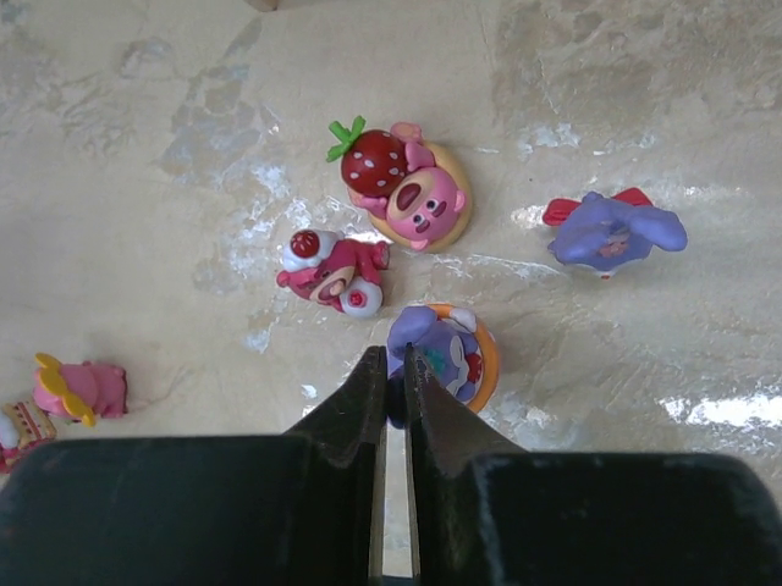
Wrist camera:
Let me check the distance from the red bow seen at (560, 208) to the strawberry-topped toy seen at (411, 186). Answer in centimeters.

~6.6 cm

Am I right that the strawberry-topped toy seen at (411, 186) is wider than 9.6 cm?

No

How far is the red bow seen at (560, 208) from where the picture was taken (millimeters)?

~207 mm

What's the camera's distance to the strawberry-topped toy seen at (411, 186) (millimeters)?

~218 mm

